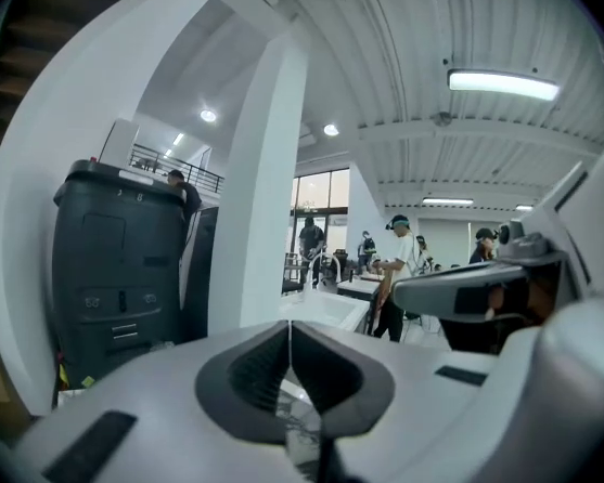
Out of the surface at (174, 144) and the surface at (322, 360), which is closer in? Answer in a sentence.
That would be the surface at (322, 360).
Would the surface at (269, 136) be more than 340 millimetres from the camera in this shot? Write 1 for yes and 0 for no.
1
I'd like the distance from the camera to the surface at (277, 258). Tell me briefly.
About 613 millimetres.
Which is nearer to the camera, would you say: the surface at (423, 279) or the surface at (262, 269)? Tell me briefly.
Closer: the surface at (423, 279)
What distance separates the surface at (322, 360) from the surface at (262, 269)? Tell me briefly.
About 508 millimetres apart.
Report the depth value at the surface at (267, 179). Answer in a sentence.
The depth is 554 millimetres.
